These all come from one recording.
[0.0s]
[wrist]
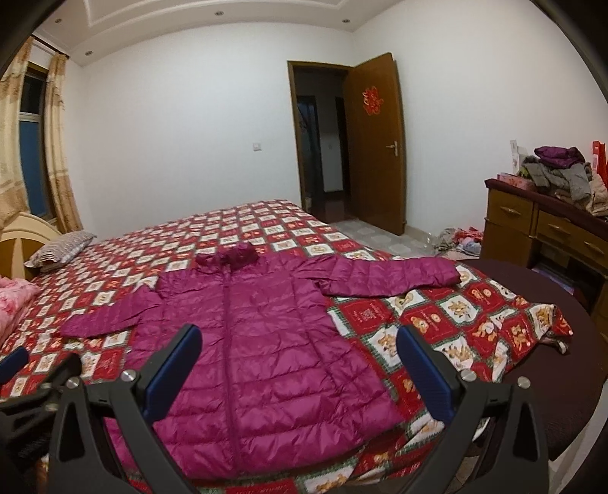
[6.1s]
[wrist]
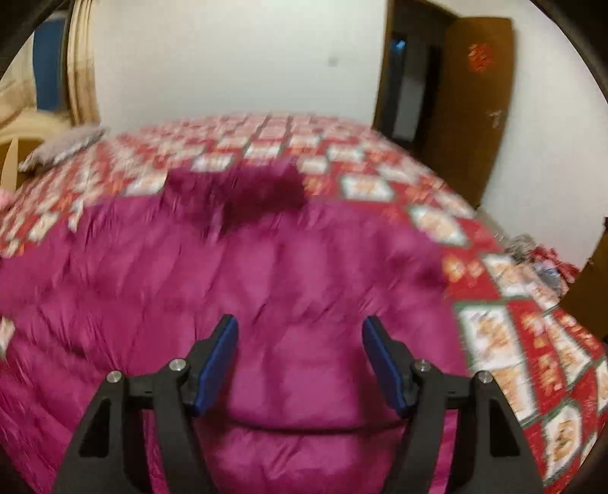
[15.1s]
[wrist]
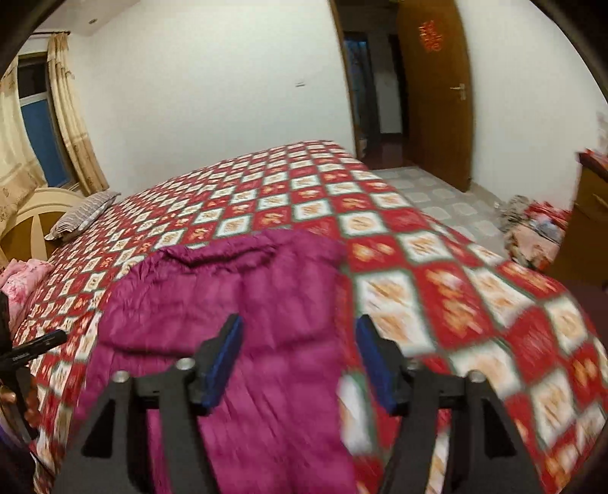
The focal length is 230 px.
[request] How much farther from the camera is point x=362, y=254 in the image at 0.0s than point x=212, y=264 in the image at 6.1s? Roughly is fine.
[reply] 0.5 m.
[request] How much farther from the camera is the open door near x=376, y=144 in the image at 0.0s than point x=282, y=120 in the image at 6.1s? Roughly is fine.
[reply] 1.4 m.
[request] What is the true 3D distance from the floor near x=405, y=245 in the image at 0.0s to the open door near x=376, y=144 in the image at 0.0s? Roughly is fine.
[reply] 1.1 m.
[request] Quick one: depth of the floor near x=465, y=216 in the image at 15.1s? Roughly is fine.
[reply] 1.3 m.
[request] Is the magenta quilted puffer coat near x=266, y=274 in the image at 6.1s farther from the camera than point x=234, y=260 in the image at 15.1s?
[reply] No.
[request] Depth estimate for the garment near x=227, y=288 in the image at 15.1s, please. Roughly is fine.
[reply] 0.3 m.
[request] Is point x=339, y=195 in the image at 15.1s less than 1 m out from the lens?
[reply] Yes.
